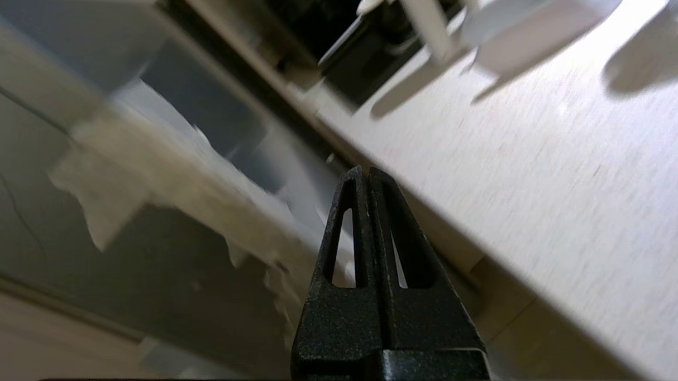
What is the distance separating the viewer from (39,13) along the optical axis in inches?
19.41

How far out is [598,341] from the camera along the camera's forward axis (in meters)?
0.241

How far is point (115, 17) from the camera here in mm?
529

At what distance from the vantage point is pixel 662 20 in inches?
14.32

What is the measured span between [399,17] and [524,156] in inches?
15.88

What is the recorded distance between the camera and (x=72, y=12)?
50.6 centimetres

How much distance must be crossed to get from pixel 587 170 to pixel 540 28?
204mm

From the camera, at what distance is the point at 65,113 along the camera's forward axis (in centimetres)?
55.3

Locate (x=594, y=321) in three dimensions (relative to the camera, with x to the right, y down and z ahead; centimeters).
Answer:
(17.6, 9.0, 24.9)

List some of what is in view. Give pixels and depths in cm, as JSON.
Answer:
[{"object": "pale tabletop", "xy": [535, 156], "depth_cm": 35.9}]

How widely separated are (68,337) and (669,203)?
1.081 m

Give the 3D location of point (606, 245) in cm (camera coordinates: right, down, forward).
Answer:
(20.2, 4.2, 27.3)

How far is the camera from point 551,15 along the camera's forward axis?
41.7 centimetres

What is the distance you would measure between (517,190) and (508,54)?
0.199 metres

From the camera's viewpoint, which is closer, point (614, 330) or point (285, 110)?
point (614, 330)

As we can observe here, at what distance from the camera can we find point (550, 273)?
286 mm

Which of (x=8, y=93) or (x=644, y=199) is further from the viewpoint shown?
(x=8, y=93)
